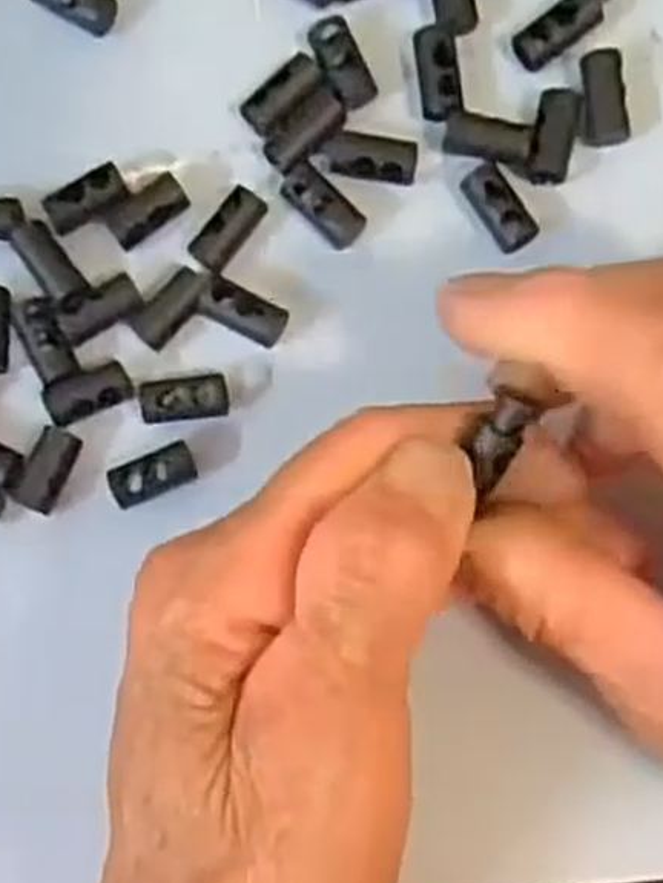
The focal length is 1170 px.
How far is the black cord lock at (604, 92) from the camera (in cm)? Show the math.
Endpoints: (596, 50), (608, 147)
Real size ≈ 2.0 cm
Size in pixels = √((608 - 596)² + (147 - 50)²) = 98 px
Distance from the camera = focal length × real size / size in pixels = 1170 × 2.0 / 98 = 23.9 cm
